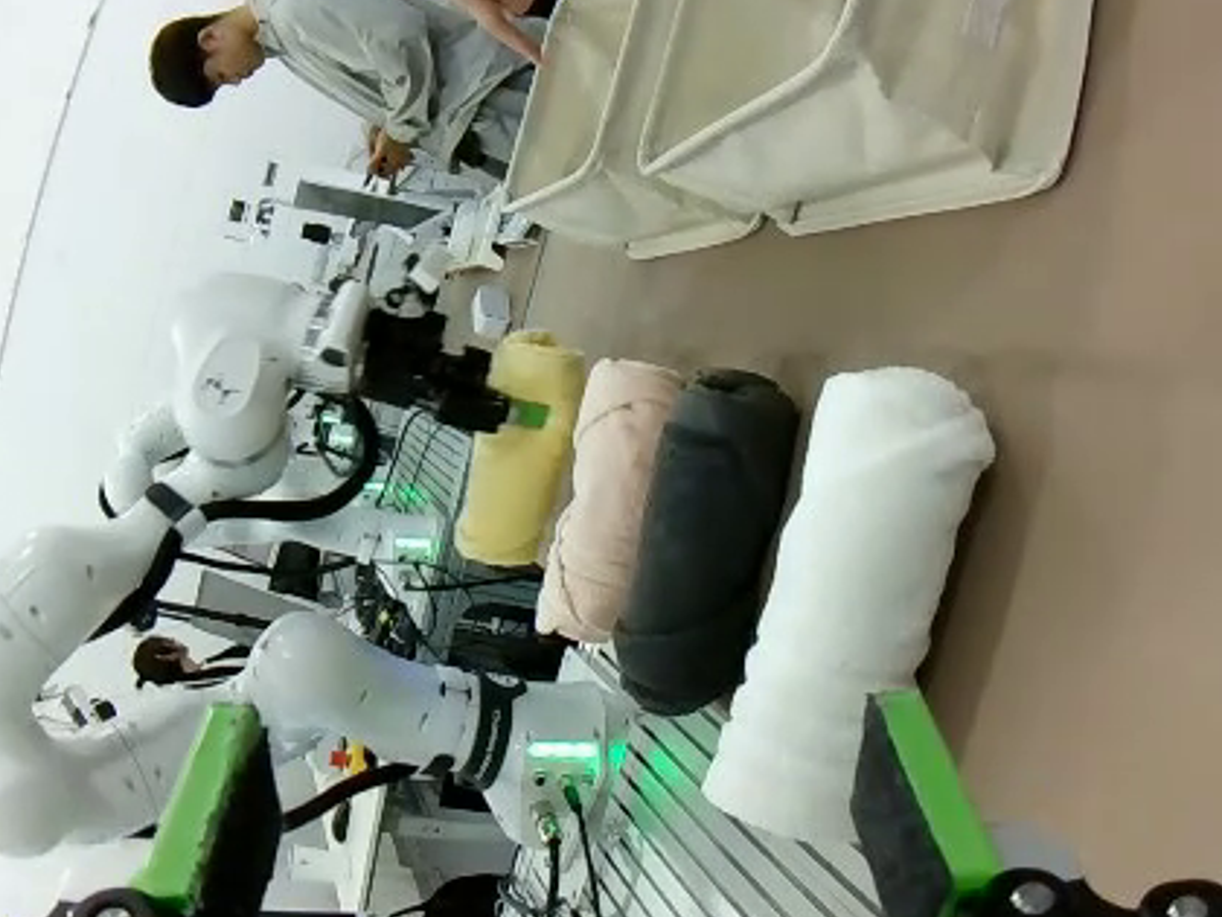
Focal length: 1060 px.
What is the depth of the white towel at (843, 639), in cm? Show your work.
True size ≈ 21.1 cm
Endpoints: (785, 836), (923, 370)
Apparent size = √((923 − 785)² + (836 − 370)²) = 486 px
Depth = focal length × true size / apparent size = 1060 × 21.1 / 486 = 46.0 cm
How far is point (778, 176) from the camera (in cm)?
57.6
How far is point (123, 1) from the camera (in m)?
4.494
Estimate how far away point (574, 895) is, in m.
1.091
